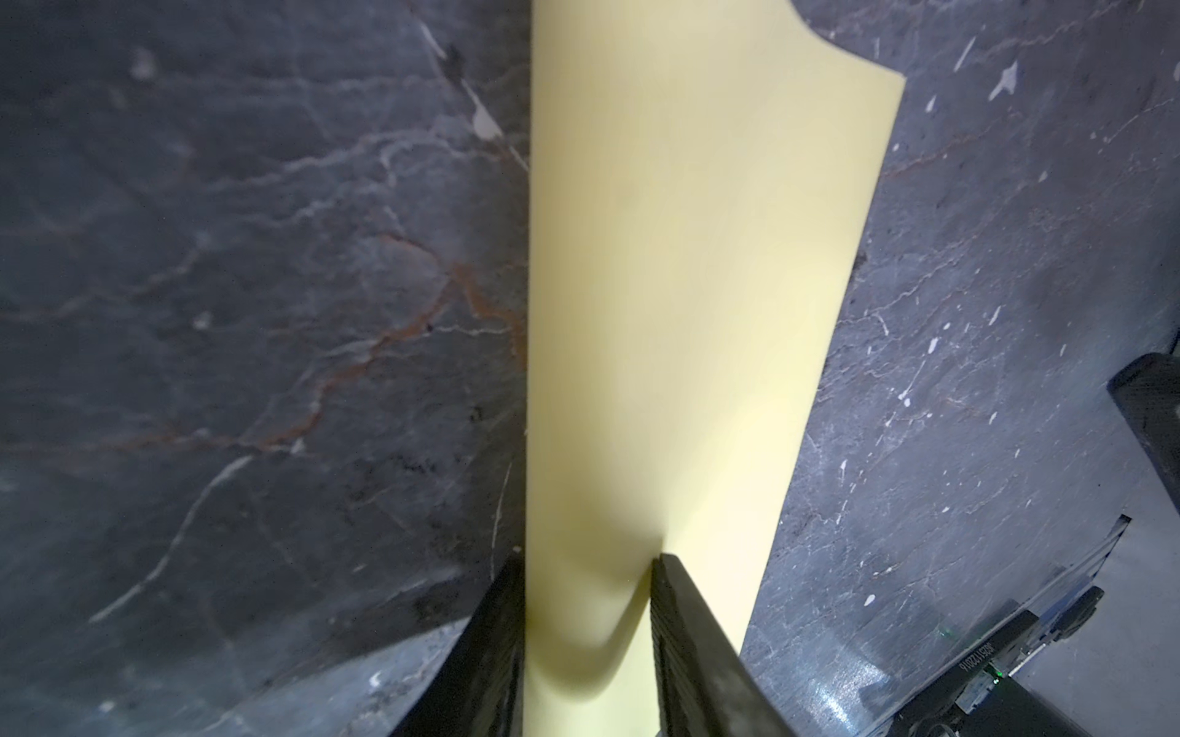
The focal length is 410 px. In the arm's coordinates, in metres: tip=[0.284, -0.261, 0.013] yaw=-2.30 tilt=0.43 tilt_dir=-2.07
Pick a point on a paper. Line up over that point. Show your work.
Paper: at (641, 395)
Where the gripper would land: (585, 588)
Gap right in the image ~ 0.014 m
Gap up in the image ~ 0.043 m
Image right, in the arm's axes = (cos(yaw), sin(yaw)) = (cos(-2.30), sin(-2.30)) = (-0.666, -0.746)
Image up, in the arm's axes = (-sin(yaw), cos(yaw)) = (0.746, -0.666)
Move = gap right * image right + gap up * image up = 0.014 * (-0.666, -0.746) + 0.043 * (0.746, -0.666) = (0.023, -0.039) m
Target = tip + move = (0.284, -0.261) + (0.023, -0.039) = (0.307, -0.300) m
Distance to move = sqrt(0.023**2 + (-0.039)**2) = 0.045 m
Lined up before the move (within 0.02 m)? 0.045 >= 0.02, so no
